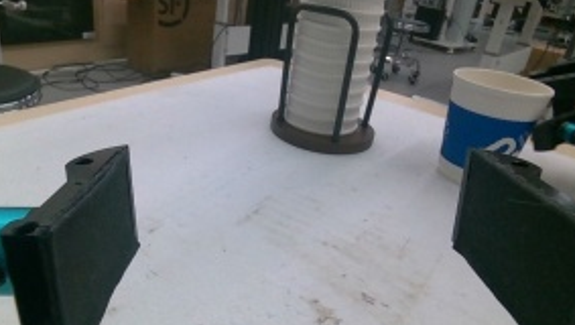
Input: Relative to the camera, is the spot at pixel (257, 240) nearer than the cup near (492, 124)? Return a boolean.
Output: true
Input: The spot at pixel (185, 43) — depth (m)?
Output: around 2.634 m
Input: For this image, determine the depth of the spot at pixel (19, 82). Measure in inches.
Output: around 42.5 in
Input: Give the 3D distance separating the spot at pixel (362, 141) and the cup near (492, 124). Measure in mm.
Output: around 117 mm
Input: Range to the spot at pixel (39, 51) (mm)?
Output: around 2454 mm
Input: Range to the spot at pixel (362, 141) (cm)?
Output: around 44.0 cm
